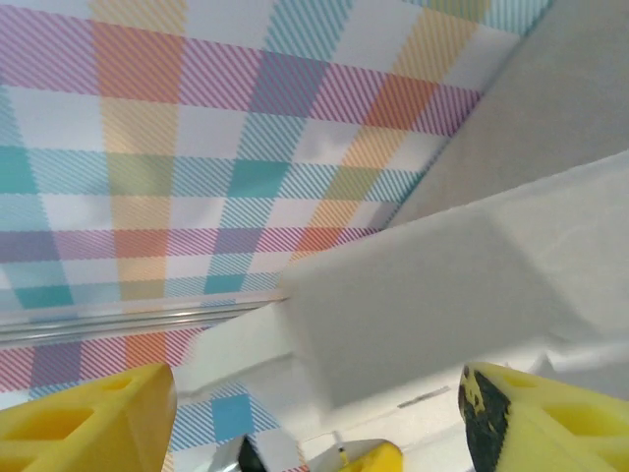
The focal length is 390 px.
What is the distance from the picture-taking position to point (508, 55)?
1.758ft

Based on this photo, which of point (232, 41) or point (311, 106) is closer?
point (232, 41)

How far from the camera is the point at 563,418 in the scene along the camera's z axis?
70mm

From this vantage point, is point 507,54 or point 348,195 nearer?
point 507,54

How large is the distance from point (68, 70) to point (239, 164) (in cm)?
24.4

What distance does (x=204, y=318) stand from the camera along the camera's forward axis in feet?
3.141

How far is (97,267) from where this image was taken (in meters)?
0.718

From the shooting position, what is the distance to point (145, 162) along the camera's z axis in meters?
0.543

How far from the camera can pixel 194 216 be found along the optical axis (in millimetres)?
668

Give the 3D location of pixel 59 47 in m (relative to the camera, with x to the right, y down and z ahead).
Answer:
(-0.258, -0.195, 0.394)

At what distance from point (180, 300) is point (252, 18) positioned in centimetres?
66.4

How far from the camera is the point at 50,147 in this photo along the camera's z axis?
48.7cm

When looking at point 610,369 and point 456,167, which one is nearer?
point 610,369

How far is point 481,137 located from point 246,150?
13.96 inches

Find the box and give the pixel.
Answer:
(423, 316)

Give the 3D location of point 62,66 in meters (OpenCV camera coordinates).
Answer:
(-0.265, -0.183, 0.409)

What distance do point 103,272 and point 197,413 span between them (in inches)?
14.47

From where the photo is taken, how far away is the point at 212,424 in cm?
84.2
